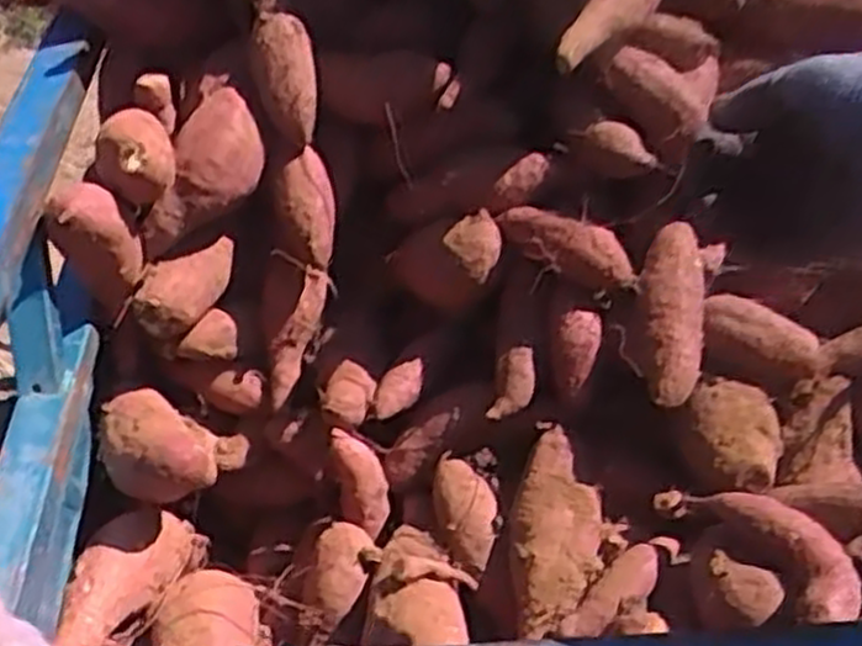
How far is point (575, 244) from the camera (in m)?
0.67
